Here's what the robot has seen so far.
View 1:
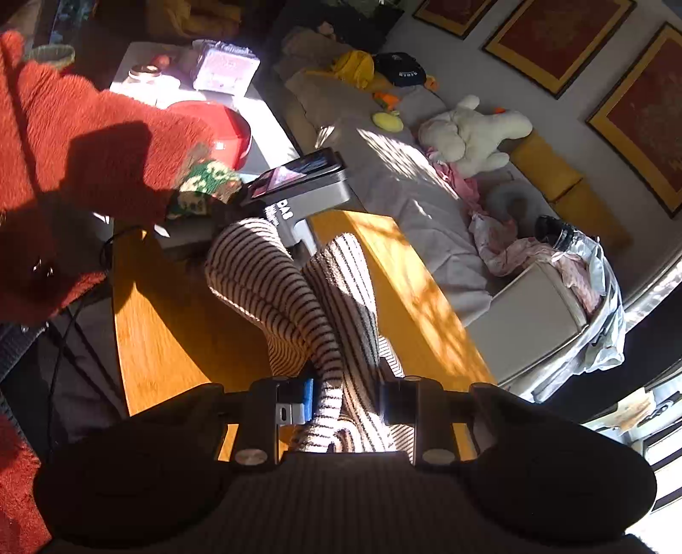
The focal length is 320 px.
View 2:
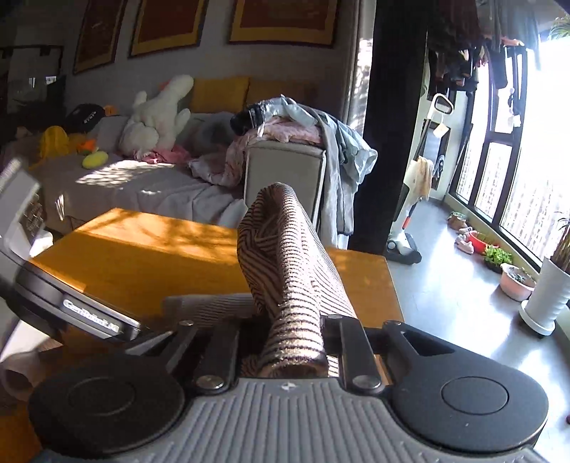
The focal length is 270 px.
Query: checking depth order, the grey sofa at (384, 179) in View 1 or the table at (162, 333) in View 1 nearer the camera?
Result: the table
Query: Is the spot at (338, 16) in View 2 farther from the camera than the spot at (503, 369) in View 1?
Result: yes
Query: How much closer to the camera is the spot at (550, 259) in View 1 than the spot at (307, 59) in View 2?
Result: 55.6 centimetres
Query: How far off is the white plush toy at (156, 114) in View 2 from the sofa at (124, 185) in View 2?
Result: 62.7 centimetres
